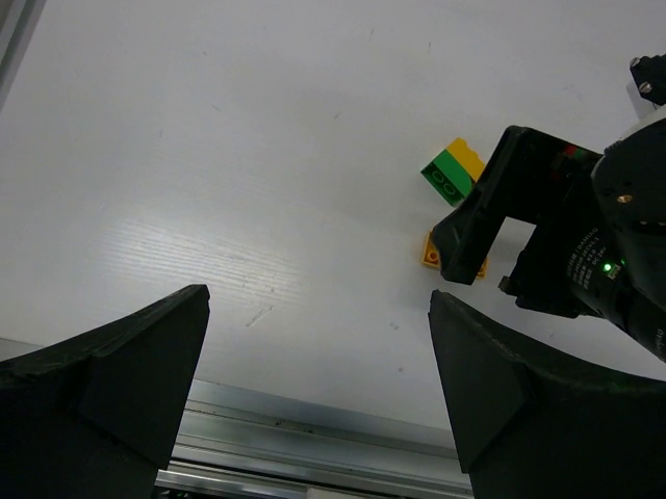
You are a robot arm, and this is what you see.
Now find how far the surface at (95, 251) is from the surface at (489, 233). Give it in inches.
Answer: 12.6 in
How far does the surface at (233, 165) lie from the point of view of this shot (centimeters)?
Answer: 38.1 cm
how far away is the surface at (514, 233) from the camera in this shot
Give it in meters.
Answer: 0.416 m
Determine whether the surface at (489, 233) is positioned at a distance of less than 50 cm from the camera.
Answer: yes
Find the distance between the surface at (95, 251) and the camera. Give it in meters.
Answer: 0.352 m
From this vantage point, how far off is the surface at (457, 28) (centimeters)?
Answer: 44.2 cm
